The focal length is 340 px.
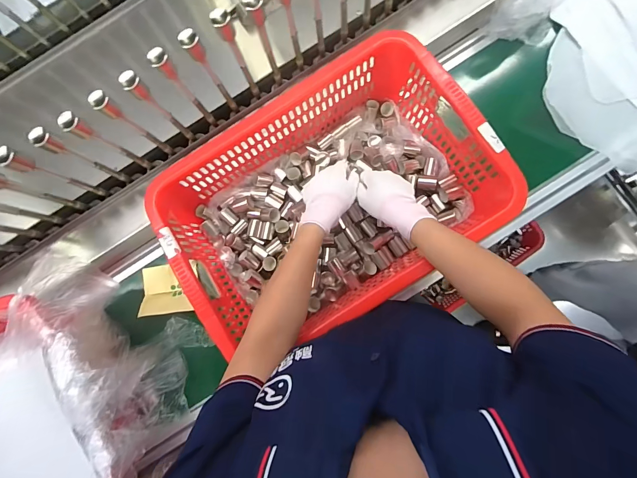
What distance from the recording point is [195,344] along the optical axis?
2.217ft

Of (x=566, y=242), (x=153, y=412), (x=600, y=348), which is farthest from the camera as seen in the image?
(x=566, y=242)

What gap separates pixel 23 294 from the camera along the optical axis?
54.7 cm

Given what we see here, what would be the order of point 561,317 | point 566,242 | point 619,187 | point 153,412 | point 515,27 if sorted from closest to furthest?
point 561,317, point 153,412, point 515,27, point 619,187, point 566,242

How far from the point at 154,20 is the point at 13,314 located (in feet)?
2.23

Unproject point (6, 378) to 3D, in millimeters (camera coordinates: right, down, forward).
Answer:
(-550, 246, 593)

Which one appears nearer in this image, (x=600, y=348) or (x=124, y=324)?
(x=600, y=348)

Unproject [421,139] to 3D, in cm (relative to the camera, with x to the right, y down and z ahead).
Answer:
(19.4, -18.8, 63.6)

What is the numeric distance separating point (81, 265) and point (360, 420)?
61.1cm

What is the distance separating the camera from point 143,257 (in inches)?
28.75

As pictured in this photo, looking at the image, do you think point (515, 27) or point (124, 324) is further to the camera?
point (124, 324)

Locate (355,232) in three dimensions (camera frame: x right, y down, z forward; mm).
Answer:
(70, -12, 639)

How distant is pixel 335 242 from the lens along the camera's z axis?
636 mm

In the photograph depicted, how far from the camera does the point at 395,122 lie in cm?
67.3

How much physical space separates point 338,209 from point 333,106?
0.744 feet

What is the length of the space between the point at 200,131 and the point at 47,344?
456 mm

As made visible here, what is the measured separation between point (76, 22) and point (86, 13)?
0.101ft

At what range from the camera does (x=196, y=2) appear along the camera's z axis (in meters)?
0.79

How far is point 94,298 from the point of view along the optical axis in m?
0.60

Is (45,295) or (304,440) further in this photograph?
(45,295)

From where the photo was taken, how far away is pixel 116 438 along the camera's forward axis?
0.51m

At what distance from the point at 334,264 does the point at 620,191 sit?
1514 millimetres

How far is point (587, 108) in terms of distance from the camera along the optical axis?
0.65m
